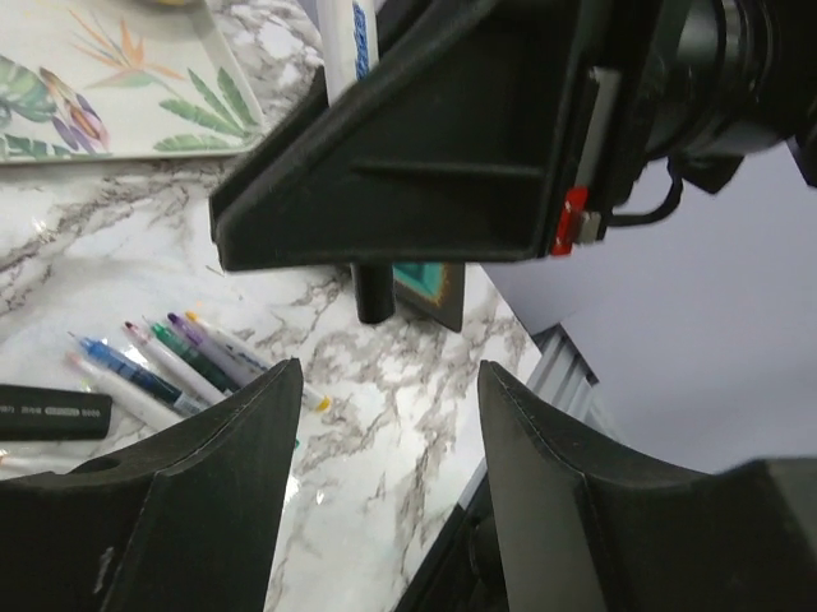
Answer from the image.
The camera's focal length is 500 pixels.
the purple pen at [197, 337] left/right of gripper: left
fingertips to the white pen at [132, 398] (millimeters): 188
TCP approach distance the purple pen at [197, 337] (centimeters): 10.5
